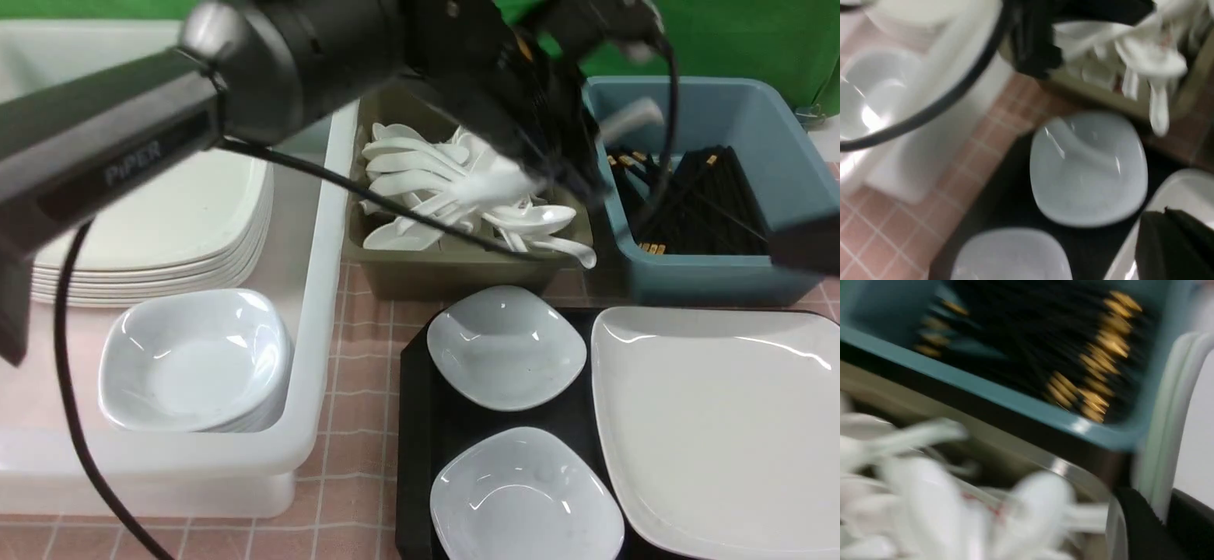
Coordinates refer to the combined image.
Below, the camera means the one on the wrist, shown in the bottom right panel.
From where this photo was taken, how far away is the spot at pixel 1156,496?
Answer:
From where the picture was taken, the spot at pixel 1156,496 is about 0.110m away.
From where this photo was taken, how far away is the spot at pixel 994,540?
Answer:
From where the picture was taken, the spot at pixel 994,540 is about 0.213m away.
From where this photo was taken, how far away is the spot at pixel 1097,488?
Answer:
From where the picture was taken, the spot at pixel 1097,488 is about 0.229m away.
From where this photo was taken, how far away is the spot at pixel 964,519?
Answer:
From where the picture was taken, the spot at pixel 964,519 is about 0.213m away.
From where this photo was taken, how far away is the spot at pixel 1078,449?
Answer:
From where the picture was taken, the spot at pixel 1078,449 is about 0.332m away.
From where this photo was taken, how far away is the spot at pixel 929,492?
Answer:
From where the picture was taken, the spot at pixel 929,492 is about 0.218m away.
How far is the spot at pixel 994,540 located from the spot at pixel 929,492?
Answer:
The 3D distance between the spot at pixel 994,540 and the spot at pixel 929,492 comes to 0.050m.
